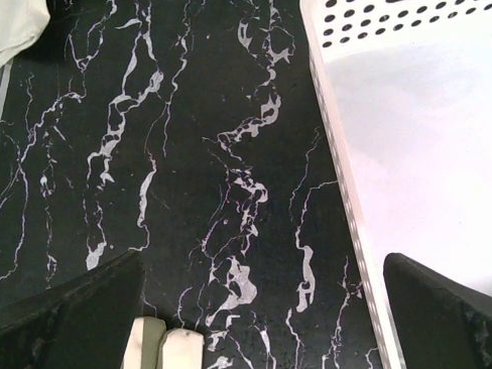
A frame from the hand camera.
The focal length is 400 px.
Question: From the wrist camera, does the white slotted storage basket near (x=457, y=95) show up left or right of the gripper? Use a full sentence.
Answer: Relative to the end effector, the white slotted storage basket falls on the right.

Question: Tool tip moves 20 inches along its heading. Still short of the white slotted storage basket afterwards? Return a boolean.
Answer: False

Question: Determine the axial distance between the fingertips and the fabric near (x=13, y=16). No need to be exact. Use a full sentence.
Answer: The remaining forward travel before the fingers are even with the fabric near (x=13, y=16) is 11 inches.

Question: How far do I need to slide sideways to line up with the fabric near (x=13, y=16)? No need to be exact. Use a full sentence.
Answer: With respect to the gripper tips, the lateral displacement of the fabric near (x=13, y=16) is 9 inches left.

